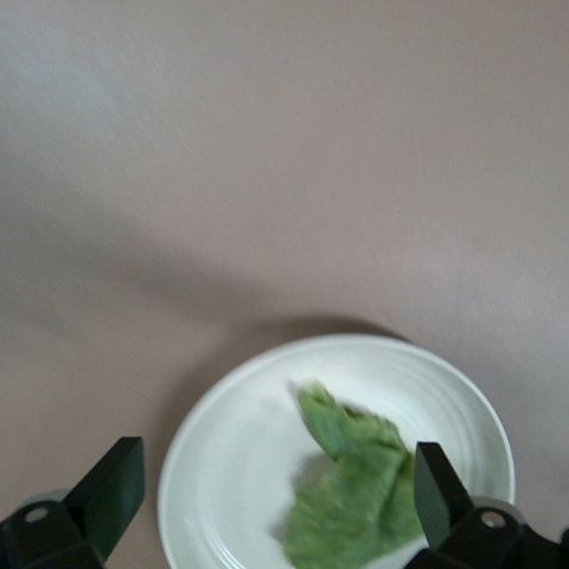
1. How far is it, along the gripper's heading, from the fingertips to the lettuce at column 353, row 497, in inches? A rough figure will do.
4 inches.
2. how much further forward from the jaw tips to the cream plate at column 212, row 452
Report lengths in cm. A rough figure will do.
8 centimetres.
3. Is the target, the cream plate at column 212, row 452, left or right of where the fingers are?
Left.
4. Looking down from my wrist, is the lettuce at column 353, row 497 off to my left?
Nope.
